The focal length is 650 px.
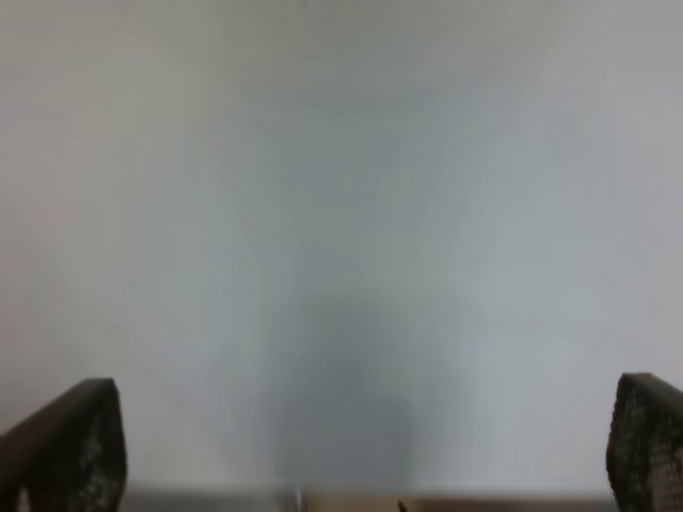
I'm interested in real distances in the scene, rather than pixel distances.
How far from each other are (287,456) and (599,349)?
149 mm

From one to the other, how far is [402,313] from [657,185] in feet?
0.390

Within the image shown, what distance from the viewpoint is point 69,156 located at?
0.878 ft

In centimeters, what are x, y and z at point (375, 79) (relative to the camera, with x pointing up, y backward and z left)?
(7.1, -26.2, -1.3)

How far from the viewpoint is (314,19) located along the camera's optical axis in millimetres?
256

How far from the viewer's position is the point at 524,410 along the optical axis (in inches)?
11.73

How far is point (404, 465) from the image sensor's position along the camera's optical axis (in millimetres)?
304

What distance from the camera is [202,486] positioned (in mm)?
305

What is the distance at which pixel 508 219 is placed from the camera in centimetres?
27.6

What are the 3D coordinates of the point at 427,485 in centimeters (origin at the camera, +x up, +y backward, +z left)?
(-10.7, -30.7, -3.9)

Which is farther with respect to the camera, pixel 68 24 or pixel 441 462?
pixel 441 462

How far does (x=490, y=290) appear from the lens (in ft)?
0.931

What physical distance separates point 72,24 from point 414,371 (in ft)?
0.661

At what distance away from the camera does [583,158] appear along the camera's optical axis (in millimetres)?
270

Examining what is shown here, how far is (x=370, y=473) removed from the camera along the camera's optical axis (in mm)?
305

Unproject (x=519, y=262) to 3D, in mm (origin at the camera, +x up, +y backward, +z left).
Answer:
(-3, -281, -75)

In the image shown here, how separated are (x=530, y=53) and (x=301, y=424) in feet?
0.613

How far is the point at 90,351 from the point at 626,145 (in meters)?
0.244

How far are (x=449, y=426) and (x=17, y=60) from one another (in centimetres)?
23.9
